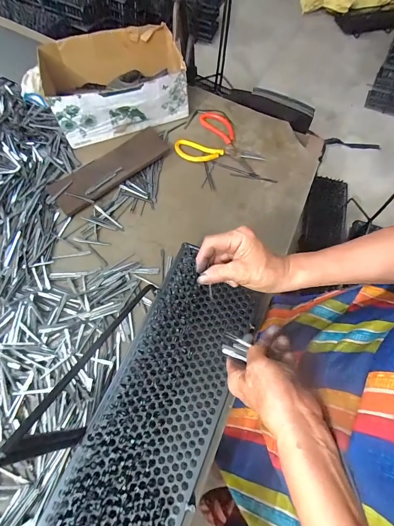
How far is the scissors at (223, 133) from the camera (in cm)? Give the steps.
Edge pixels: (176, 140), (264, 161)
Physical size across the view ≈ 20.3 cm
Size in the image = √((264 - 176)² + (161 - 140)²) = 90 px
Focal length ≈ 300 px
Distance = focal length · physical size / size in the image = 300 · 20.3 / 90 = 67.7 cm
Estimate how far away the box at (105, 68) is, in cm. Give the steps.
Edge pixels: (47, 100), (184, 61)
Physical size across the view ≈ 32.0 cm
Size in the image = √((184 - 47)² + (100 - 61)²) = 142 px
Distance = focal length · physical size / size in the image = 300 · 32.0 / 142 = 67.6 cm
